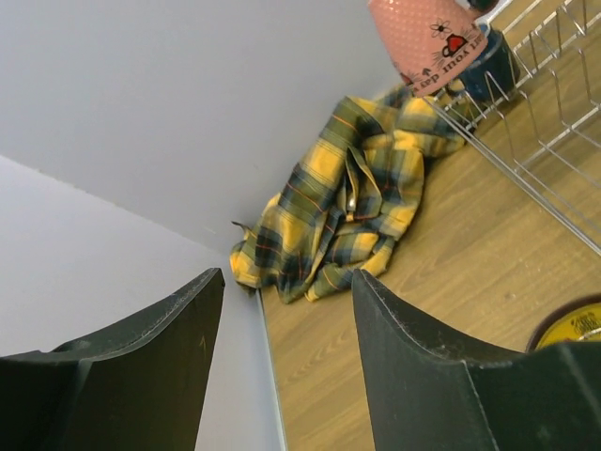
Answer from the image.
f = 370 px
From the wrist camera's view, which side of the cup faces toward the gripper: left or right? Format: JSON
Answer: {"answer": "left"}
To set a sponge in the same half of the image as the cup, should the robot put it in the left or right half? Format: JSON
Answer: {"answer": "right"}
